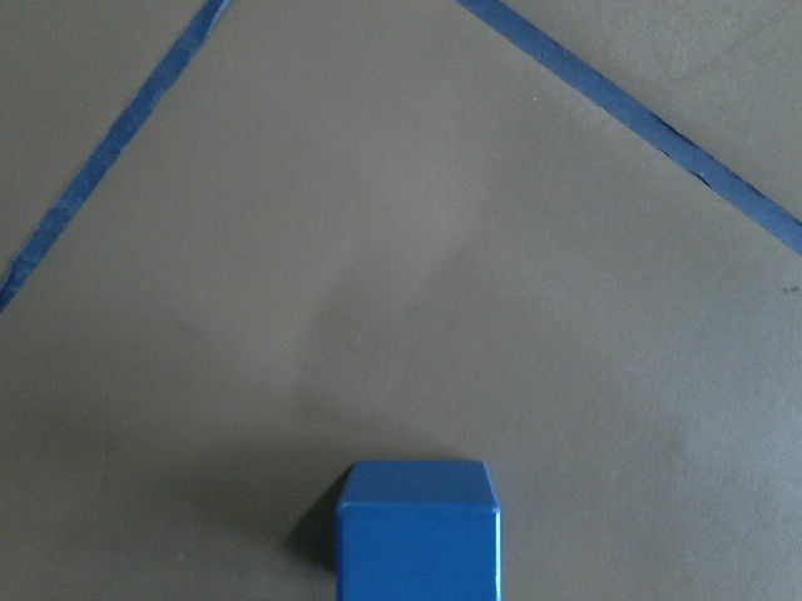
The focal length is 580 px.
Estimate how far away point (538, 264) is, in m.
0.223
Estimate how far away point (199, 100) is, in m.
0.230
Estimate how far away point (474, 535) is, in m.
0.177
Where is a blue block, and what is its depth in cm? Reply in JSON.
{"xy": [419, 522], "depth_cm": 17.9}
